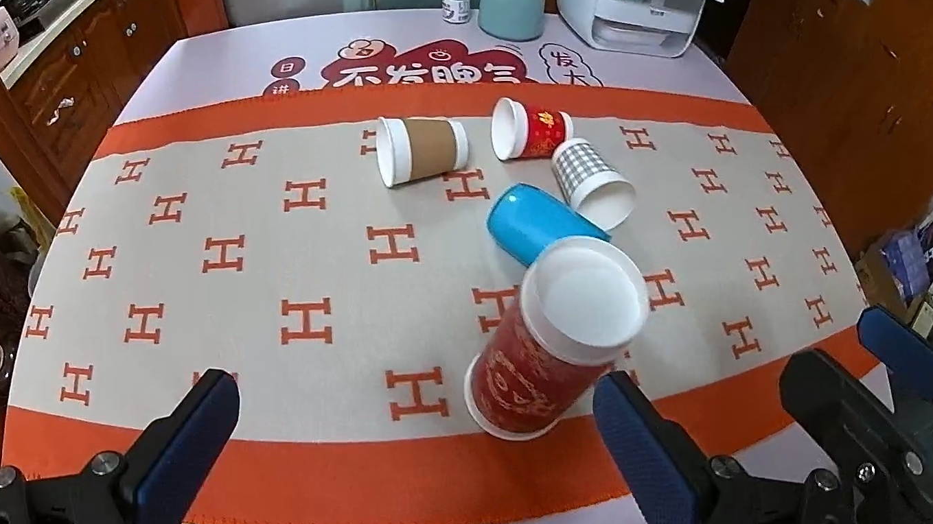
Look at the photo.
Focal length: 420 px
Which of the tall red patterned cup @ (541,350) or the grey checked cup @ (592,182) could a straight wire from the camera reach only using the longer length?
(1) the grey checked cup
(2) the tall red patterned cup
Answer:
1
If a divider were set up midway between the grey checked cup @ (592,182) and the brown-sleeved cup @ (422,149), which compartment would the grey checked cup @ (592,182) end up in, from the camera's view: right or left?
(1) left
(2) right
Answer:
2
